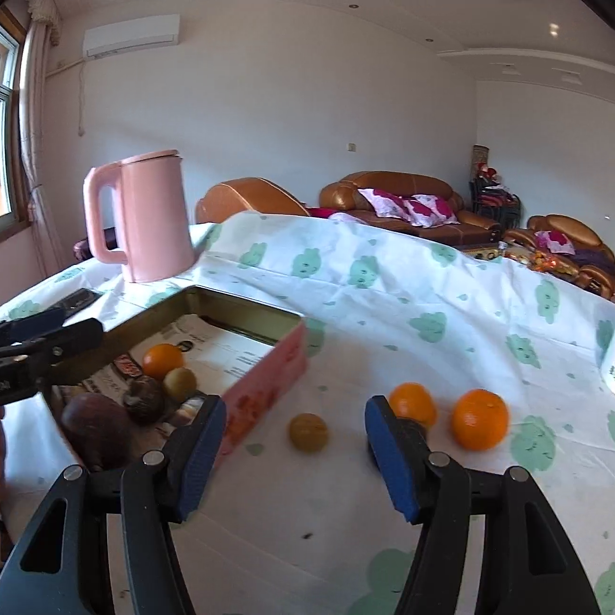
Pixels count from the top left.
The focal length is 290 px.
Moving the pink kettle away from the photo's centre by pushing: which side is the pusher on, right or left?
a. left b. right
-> b
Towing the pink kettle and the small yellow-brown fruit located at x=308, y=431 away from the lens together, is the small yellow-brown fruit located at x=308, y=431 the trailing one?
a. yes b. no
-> a
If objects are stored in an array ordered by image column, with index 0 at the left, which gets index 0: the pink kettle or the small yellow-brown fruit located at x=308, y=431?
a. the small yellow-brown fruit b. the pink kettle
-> b
